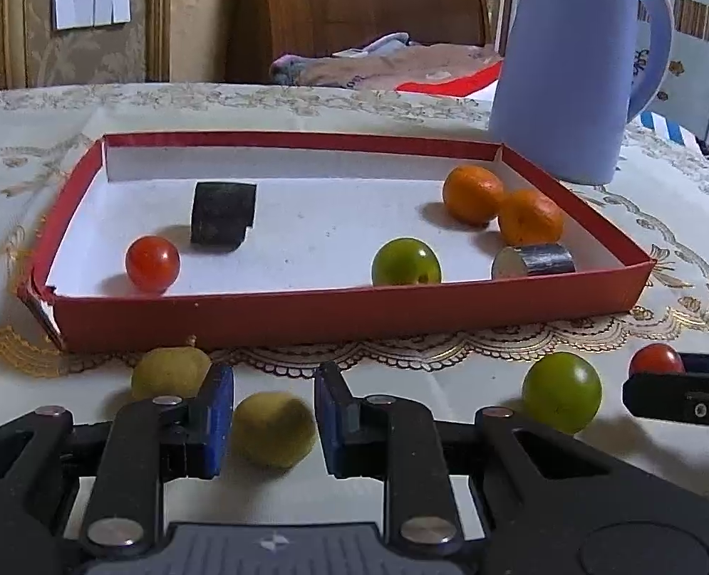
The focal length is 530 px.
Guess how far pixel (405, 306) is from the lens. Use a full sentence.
Seen from the camera, pixel (405, 306) lies at a depth of 22.7cm.

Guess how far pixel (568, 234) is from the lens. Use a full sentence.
Seen from the camera, pixel (568, 234) lies at a depth of 35.2cm.

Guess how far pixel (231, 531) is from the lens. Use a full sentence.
Seen from the camera, pixel (231, 531) lies at a depth of 6.2cm.

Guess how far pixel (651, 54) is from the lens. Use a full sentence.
Seen from the camera, pixel (651, 54) lies at a depth of 49.4cm.

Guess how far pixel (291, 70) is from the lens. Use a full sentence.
Seen from the camera, pixel (291, 70) lies at a depth of 114.5cm.

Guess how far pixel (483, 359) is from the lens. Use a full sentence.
Seen from the camera, pixel (483, 359) lies at a depth of 24.1cm.

